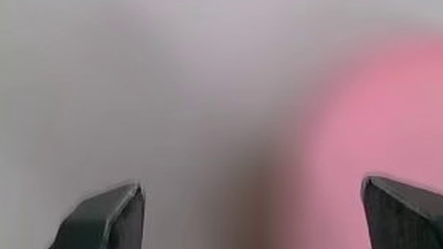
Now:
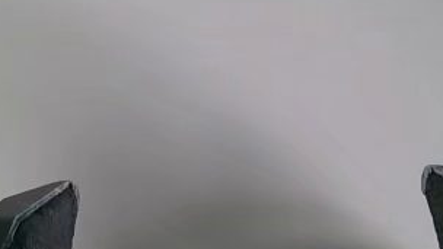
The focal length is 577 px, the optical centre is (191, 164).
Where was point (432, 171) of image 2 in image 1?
on the gripper
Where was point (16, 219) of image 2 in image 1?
on the gripper
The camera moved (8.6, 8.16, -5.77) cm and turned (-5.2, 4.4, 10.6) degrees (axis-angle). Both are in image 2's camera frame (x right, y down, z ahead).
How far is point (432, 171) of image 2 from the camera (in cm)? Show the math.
Match in image 1: it moves with the camera, so can't triangulate
Depth ≈ 10.1 cm
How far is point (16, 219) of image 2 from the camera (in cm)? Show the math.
Match in image 1: it moves with the camera, so can't triangulate
Depth ≈ 7.7 cm
